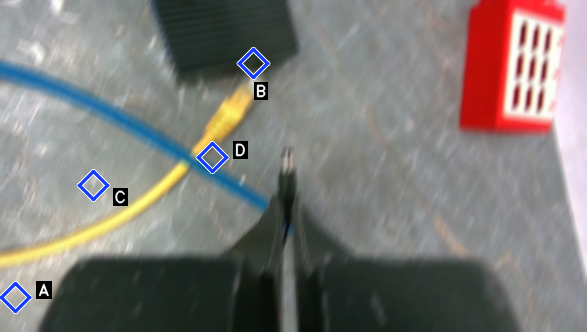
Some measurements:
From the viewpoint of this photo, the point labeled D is 0.174 meters away.
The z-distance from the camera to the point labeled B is 0.158 meters.
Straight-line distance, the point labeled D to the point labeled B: 0.058 meters.
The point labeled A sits 0.146 meters from the camera.
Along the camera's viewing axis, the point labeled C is 0.154 meters out.
